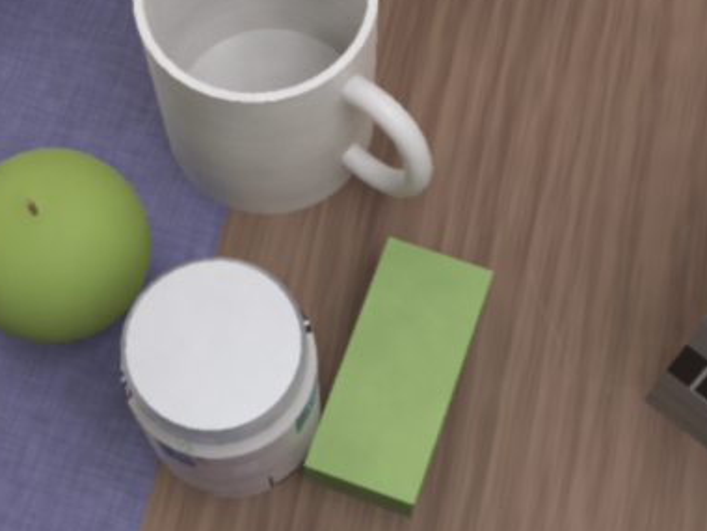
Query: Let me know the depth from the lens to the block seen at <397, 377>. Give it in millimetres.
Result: That's 521 mm.
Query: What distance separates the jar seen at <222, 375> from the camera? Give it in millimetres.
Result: 452 mm from the camera.
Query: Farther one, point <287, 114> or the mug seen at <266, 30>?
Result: My answer is the mug seen at <266, 30>.
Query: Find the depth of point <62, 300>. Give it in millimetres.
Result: I'd say 504 mm.
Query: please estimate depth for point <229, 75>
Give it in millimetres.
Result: Maybe 587 mm.
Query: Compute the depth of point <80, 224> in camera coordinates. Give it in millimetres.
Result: Looks like 503 mm.
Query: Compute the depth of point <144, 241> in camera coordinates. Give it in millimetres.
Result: It's 525 mm away.
